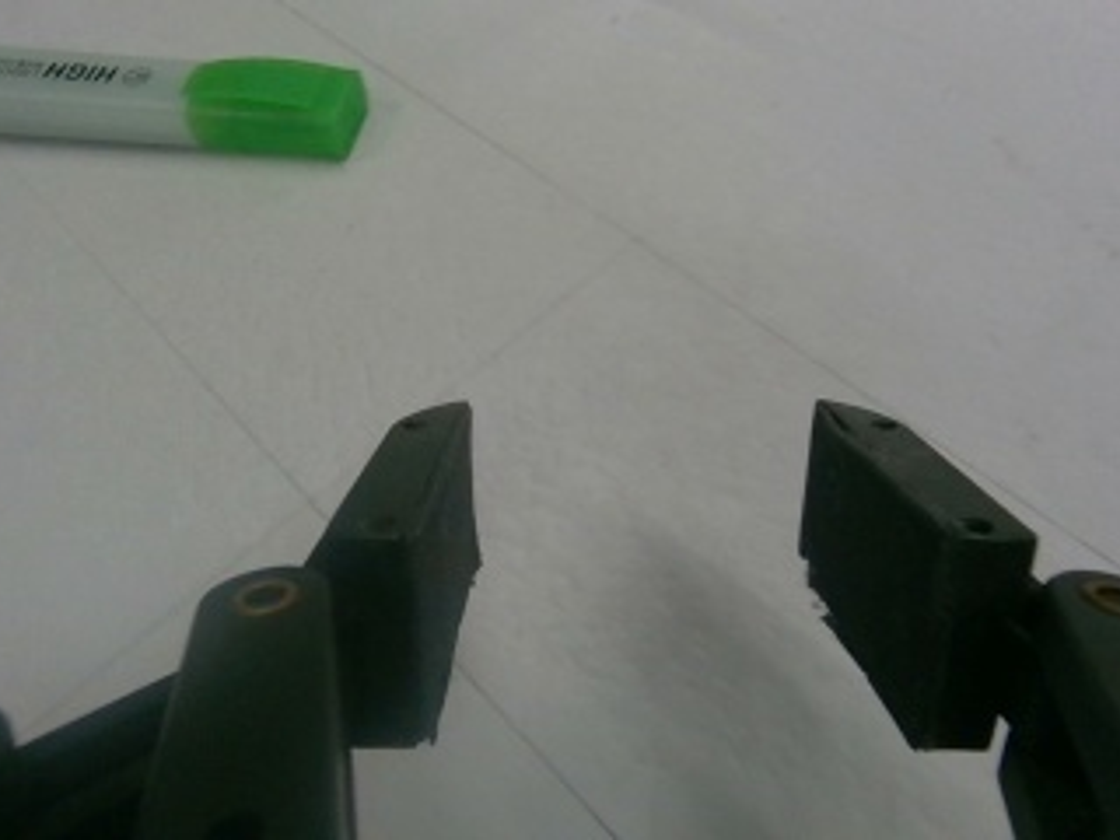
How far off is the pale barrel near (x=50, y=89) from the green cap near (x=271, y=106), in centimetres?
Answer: 6.0 cm
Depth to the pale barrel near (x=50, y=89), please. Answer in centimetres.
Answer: 19.2 cm
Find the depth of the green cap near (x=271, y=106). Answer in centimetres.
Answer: 18.6 cm
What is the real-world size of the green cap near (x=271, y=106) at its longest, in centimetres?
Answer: 4.3 cm
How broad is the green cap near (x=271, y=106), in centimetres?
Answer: 2.4 cm
